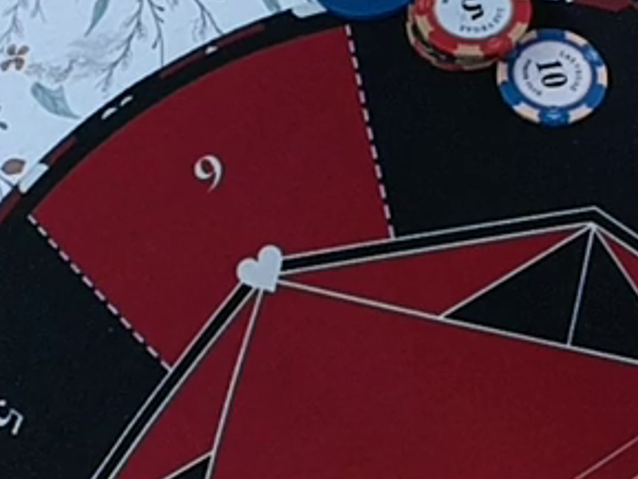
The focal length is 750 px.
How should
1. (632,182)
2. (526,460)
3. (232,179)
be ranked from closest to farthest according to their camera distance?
(526,460) < (632,182) < (232,179)

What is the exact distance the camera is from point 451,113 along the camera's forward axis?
0.855 feet

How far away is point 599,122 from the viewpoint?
0.819 ft

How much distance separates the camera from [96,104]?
0.29 metres

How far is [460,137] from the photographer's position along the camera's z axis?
257 millimetres

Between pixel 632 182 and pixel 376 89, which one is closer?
pixel 632 182

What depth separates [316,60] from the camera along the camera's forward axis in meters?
0.28

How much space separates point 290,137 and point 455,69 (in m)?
0.06

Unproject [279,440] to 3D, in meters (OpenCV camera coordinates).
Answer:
(-0.014, 0.063, 0.234)

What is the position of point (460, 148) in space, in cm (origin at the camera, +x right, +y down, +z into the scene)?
(4.8, -3.1, 25.6)

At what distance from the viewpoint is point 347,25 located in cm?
28.1

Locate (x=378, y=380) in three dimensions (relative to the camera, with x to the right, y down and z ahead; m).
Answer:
(0.019, 0.045, 0.235)

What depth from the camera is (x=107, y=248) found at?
0.881 feet

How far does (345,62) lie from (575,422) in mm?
152

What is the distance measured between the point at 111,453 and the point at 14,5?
0.684 ft

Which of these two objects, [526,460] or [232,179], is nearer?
[526,460]

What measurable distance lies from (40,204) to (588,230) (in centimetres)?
20.2

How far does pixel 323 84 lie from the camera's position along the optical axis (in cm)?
27.4

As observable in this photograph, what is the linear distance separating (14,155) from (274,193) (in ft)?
0.38

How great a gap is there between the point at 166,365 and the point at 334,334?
5.9 centimetres

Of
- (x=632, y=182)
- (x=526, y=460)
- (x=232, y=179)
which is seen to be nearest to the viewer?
(x=526, y=460)

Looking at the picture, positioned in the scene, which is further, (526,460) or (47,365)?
(47,365)

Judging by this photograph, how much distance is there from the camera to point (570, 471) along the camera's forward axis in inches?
8.42
